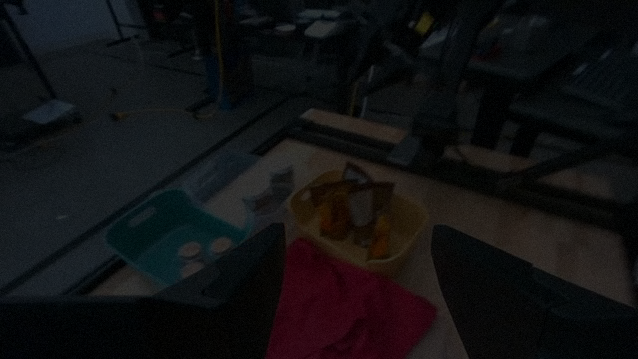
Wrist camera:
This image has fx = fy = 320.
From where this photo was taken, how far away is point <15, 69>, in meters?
3.66
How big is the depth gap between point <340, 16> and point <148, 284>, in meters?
1.84
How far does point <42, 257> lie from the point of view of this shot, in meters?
1.68
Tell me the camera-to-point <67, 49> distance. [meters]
4.44
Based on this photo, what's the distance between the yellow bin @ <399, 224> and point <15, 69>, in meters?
4.98
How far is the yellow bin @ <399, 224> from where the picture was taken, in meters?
0.56
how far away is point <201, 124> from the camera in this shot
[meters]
2.81
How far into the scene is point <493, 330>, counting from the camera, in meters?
0.07
